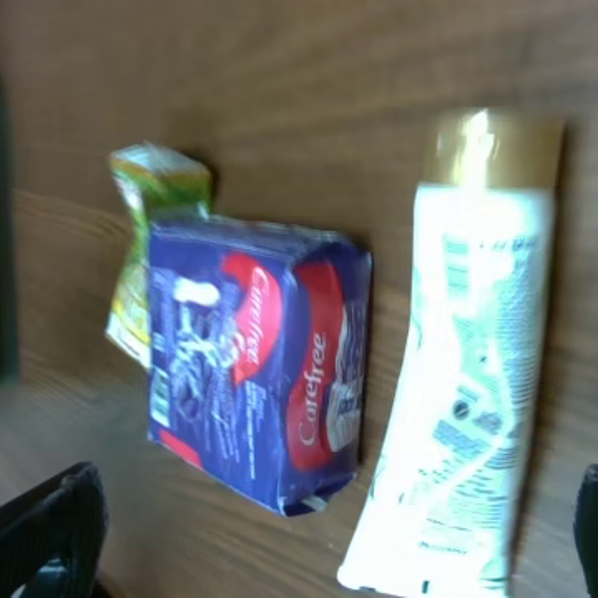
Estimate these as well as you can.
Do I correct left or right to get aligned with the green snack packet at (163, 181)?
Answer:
left
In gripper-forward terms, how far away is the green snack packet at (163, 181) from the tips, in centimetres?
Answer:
approx. 23 cm
